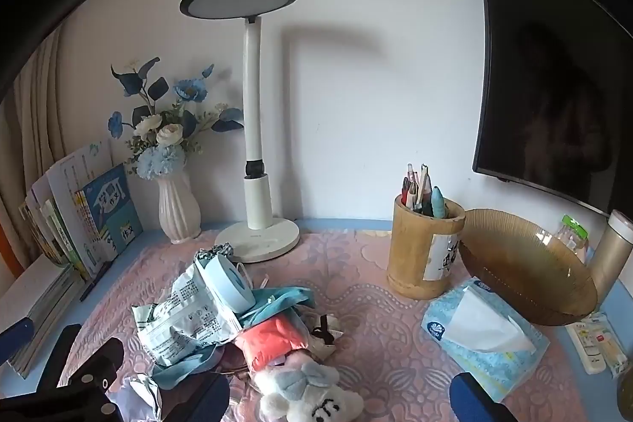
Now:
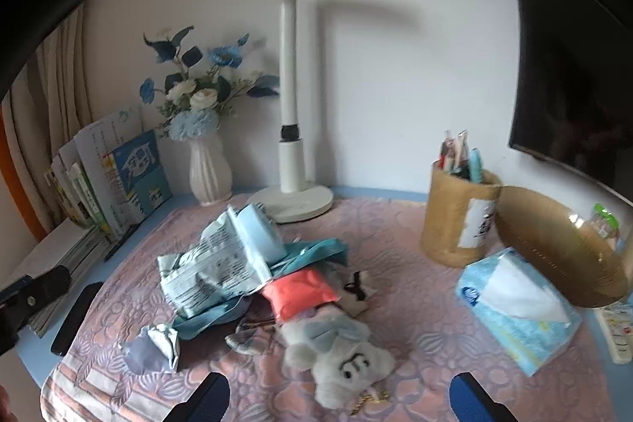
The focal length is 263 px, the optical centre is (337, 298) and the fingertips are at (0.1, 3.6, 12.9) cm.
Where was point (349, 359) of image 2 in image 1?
[320, 405]
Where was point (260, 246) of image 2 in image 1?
[229, 298]
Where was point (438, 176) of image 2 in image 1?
[401, 213]
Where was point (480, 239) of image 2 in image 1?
[445, 271]
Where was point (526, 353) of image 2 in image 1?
[492, 383]
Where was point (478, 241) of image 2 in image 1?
[442, 273]
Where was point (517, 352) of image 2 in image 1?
[483, 382]
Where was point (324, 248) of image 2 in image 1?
[290, 298]
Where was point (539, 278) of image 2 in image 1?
[503, 309]
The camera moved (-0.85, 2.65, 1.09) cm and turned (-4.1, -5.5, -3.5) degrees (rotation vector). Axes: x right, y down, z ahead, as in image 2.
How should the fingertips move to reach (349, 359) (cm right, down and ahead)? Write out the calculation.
In image 1: (320, 405)
Lens distortion: too large to triangulate
Depth by eye ≈ 20.2 cm
Right of the camera = (x − centre x) × depth / focal length = (349 − 337) × 20.2 / 263 = 0.9 cm
Down from the camera = (y − centre y) × depth / focal length = (359 − 298) × 20.2 / 263 = 4.7 cm
From the fingertips = (right, down, depth) − fingertips = (0.9, 4.7, 20.2) − (0.1, 3.6, 12.9) = (0.8, 1.1, 7.3) cm
Would closing now pinch that exact spot? no
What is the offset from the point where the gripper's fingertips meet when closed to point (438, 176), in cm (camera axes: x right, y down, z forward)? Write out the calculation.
In image 1: (401, 213)
Lens distortion: too large to triangulate
Depth by eye ≈ 26.0 cm
Right of the camera ≈ 11.5 cm
Down from the camera ≈ -13.9 cm
From the fingertips = (right, down, depth) − fingertips = (11.5, -13.9, 26.0) − (0.1, 3.6, 12.9) = (11.4, -17.5, 13.1) cm
Would closing now pinch that exact spot? no
